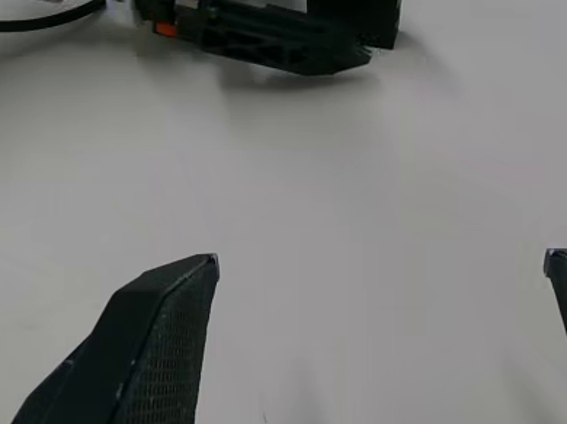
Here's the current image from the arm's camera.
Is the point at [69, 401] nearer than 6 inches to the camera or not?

Yes.

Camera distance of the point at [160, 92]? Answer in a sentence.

The camera sees the point at [160, 92] at a depth of 10.4 inches.

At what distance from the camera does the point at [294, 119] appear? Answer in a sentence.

From the viewpoint of this photo, the point at [294, 119] is 9.8 inches away.

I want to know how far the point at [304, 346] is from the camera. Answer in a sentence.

Relative to the camera, the point at [304, 346] sits at a depth of 7.2 inches.

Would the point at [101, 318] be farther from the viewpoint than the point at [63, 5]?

No.

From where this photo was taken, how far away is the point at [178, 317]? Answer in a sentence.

From where the picture was taken, the point at [178, 317] is about 3.2 inches away.

